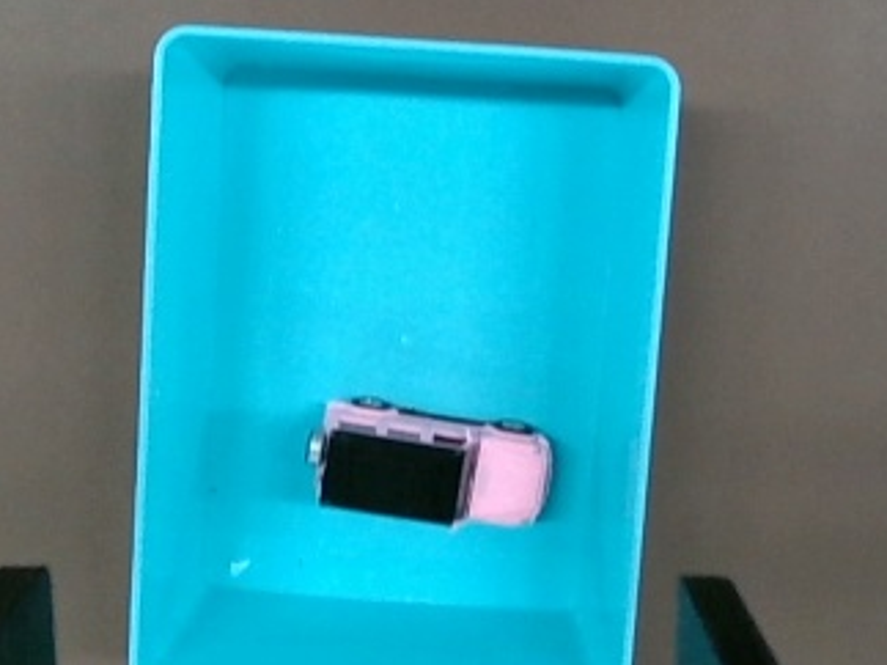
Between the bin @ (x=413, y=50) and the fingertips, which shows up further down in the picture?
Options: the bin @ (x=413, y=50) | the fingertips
the fingertips
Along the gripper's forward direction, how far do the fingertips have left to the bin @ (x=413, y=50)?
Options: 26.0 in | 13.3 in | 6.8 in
13.3 in
